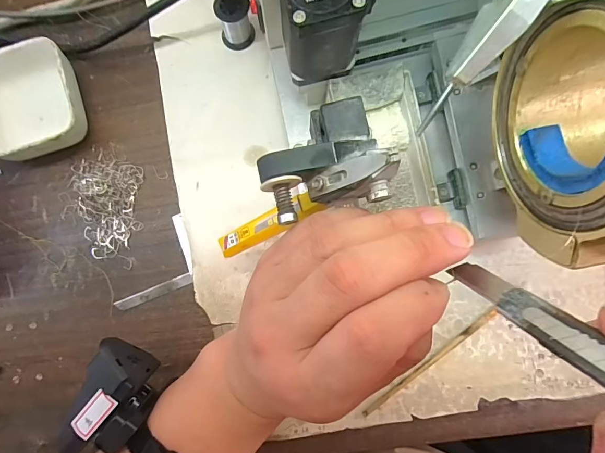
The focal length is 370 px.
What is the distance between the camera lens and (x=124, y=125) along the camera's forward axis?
0.31 meters

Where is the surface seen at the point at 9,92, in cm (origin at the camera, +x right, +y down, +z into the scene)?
(-24.9, -11.2, 30.4)

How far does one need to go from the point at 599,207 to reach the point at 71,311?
0.35 metres

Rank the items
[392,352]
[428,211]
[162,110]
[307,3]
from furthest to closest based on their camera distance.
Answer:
[162,110]
[307,3]
[428,211]
[392,352]

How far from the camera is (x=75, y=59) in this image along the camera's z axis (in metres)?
0.32

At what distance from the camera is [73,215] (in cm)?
30.3

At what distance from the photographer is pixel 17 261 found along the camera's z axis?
30.0 cm

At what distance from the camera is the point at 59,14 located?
1.029ft

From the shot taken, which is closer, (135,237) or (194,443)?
(194,443)

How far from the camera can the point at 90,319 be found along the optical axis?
28.9 centimetres

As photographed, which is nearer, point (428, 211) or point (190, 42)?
point (428, 211)

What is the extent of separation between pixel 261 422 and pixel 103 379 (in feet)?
0.33

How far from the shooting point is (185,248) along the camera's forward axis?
0.29m

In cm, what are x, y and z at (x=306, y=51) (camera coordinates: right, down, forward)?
(0.1, -10.0, 22.4)

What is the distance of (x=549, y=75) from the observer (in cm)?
17.8

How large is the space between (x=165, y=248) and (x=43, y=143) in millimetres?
125

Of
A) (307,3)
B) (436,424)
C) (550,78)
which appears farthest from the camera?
(436,424)

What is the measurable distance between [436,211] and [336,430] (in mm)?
207

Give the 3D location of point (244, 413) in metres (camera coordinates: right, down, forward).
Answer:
(-0.033, 0.106, 0.195)

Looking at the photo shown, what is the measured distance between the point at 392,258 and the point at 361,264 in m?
0.01

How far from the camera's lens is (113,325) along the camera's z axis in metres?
0.29

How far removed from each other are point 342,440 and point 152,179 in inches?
10.37
